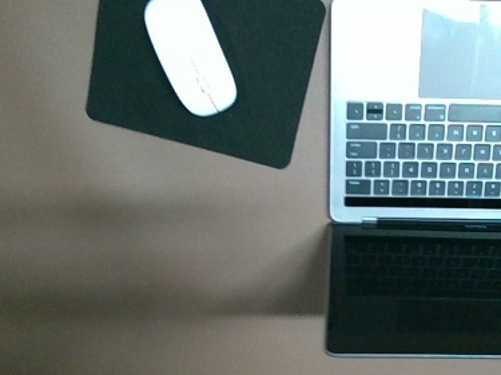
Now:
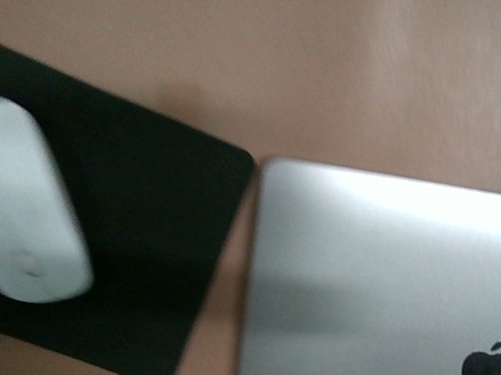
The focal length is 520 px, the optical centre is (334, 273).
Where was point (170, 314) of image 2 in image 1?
[284, 114]
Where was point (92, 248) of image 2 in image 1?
[235, 77]
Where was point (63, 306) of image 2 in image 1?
[221, 118]
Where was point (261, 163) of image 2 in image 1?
[328, 5]
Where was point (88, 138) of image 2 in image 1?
[228, 5]
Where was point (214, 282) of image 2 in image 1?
[309, 89]
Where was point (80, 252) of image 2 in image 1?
[231, 75]
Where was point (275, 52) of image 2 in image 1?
out of view
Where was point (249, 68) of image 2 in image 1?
out of view
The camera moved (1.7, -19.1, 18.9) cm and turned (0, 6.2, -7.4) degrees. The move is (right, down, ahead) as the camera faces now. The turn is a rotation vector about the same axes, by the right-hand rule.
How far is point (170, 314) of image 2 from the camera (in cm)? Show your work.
In image 1: (284, 114)
Lens distortion: small
With the camera's turn undone = (284, 114) rotated by (0, -6.2, 7.4) degrees = (248, 103)
Disparity in y = 103 - 314 = -211 px
Pixels from centre = 103 - 273 = -170 px
Depth = (focal length · move down - pixels from centre · move ahead) / disparity = (520 · (-19.1) - (-170) · 18.9) / (-211) = (-9932 - (-3213)) / (-211) = -6719 / (-211) = 31.8 cm
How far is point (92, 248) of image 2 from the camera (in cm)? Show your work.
In image 1: (235, 77)
Lens distortion: small
With the camera's turn undone = (235, 77) rotated by (0, -6.2, 7.4) degrees = (202, 57)
Disparity in y = 57 - 248 = -191 px
Pixels from centre = 57 - 273 = -216 px
Depth = (focal length · move down - pixels from centre · move ahead) / disparity = (520 · (-19.1) - (-216) · 18.9) / (-191) = (-9932 - (-4082.4)) / (-191) = -5849.6 / (-191) = 30.6 cm
